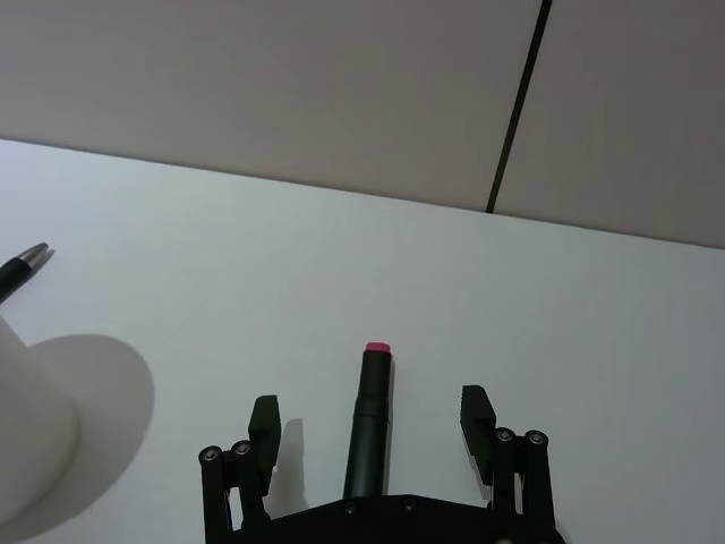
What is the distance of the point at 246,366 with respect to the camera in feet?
0.755

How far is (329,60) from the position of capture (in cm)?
23.6

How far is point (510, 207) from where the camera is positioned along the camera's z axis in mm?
278

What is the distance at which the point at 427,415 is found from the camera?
212 millimetres

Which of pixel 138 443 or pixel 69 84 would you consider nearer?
pixel 138 443

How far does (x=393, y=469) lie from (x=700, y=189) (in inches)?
8.46

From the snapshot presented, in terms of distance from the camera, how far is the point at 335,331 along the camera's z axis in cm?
24.2

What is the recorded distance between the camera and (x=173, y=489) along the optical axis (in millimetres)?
195

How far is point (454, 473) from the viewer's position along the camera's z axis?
195 millimetres

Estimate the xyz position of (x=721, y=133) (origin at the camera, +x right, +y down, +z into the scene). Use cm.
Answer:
(17.1, -6.6, 21.0)

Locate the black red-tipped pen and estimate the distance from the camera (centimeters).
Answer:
(373,391), 20.1 centimeters

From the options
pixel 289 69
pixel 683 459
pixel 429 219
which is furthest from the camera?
pixel 429 219

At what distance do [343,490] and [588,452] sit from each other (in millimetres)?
111

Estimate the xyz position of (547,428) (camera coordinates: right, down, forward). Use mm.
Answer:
(87, 73, 206)

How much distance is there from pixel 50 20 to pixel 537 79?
0.919ft

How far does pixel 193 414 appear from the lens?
21.5 cm

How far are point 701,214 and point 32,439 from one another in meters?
0.338

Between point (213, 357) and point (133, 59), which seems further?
point (133, 59)
